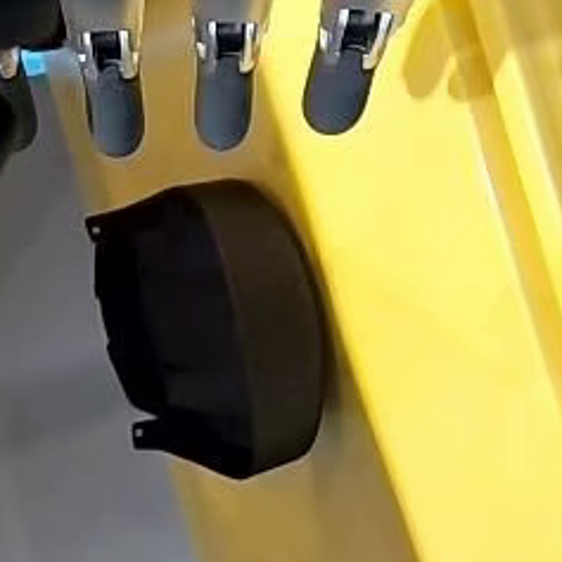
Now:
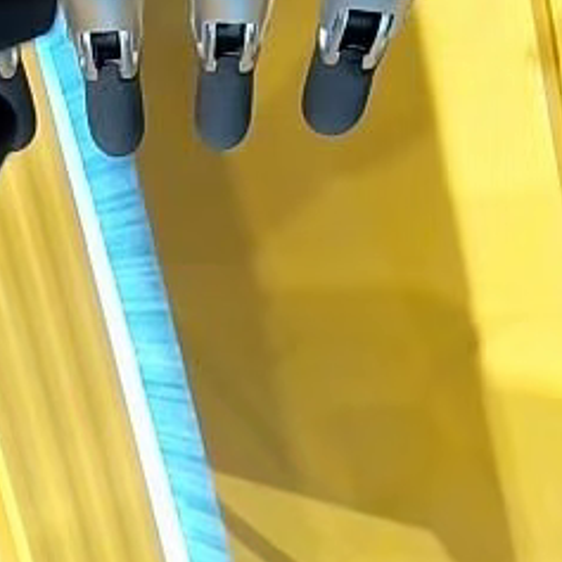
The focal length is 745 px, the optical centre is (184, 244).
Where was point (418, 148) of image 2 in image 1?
out of view
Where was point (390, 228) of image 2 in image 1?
out of view
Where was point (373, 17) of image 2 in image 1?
on the gripper
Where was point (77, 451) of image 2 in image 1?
out of view
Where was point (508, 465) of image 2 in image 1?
out of view
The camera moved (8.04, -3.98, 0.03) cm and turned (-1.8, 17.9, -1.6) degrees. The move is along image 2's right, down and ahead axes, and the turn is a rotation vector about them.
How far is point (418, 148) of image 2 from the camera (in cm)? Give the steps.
Match in image 1: out of view, so can't triangulate
Estimated depth ≈ 43.2 cm
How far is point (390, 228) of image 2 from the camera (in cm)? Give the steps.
Match in image 1: out of view, so can't triangulate
Estimated depth ≈ 46.6 cm
